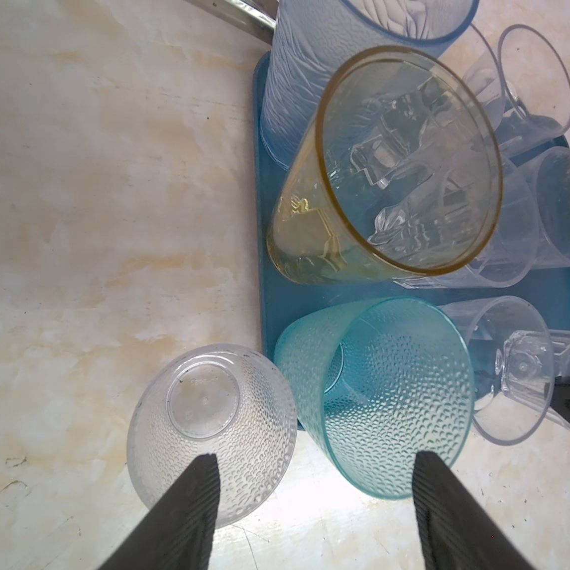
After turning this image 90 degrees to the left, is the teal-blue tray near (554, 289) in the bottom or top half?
Top.
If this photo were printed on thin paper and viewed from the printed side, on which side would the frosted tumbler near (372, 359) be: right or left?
Right.
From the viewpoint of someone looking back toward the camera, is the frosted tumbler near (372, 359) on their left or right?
Left.
